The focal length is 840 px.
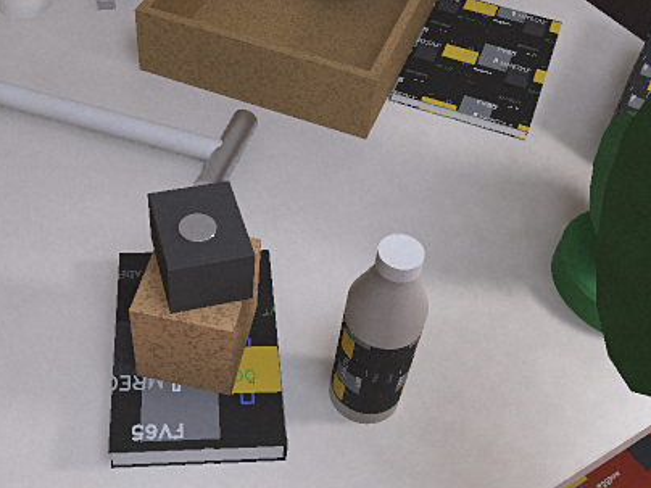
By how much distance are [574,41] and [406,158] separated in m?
0.31

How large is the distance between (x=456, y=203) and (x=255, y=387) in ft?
0.97

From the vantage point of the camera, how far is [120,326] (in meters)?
0.65

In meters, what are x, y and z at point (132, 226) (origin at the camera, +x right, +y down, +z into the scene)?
(-0.175, -0.016, 0.753)

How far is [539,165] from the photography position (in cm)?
86.3

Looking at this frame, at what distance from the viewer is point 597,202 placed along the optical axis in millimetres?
703

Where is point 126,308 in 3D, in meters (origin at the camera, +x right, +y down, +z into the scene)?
(-0.160, 0.052, 0.663)

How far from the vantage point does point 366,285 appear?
21.82 inches

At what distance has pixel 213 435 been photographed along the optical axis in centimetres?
59.8

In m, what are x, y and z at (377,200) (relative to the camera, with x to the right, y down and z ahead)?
(0.050, -0.041, 0.807)

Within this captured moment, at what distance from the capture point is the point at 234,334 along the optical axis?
22.34 inches

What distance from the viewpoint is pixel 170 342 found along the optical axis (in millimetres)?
581

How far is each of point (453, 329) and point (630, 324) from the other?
0.43 metres

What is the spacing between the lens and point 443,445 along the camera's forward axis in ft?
2.10

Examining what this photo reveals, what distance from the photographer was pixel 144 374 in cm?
62.0
